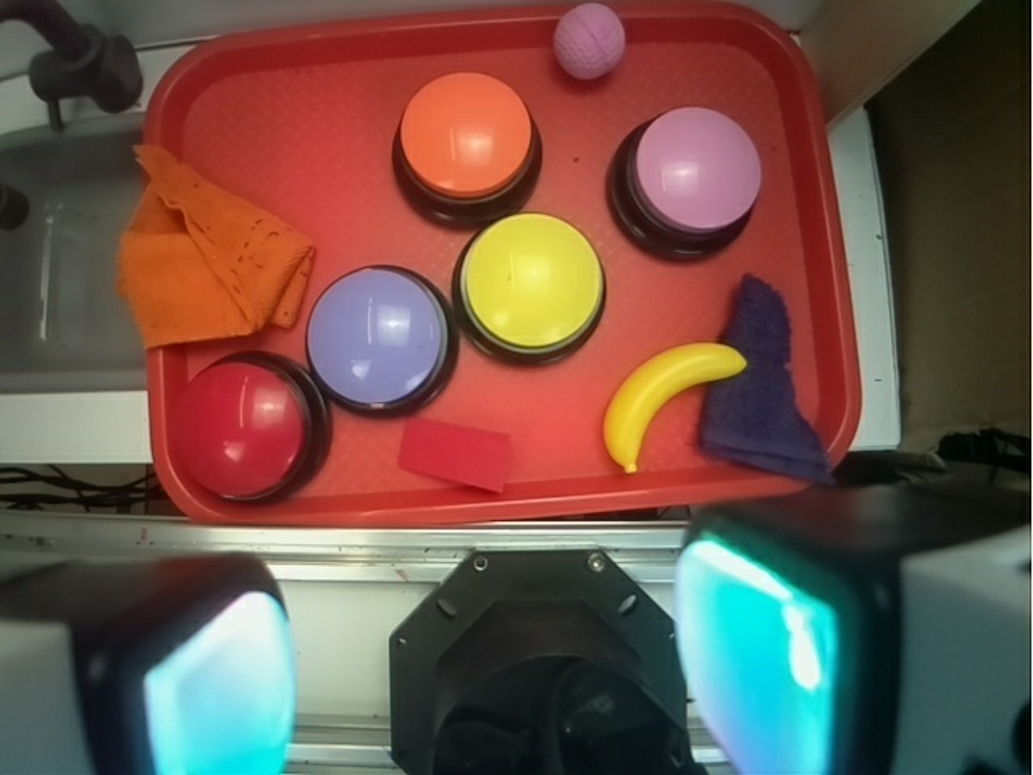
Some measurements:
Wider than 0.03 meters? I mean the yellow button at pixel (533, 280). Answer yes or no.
yes
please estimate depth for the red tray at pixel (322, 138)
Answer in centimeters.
Estimated at 32.4 centimeters.
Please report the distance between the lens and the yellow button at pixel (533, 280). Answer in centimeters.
28.0 centimeters from the camera.
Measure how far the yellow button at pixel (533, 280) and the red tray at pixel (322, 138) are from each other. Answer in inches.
Straight line: 6.6 inches.
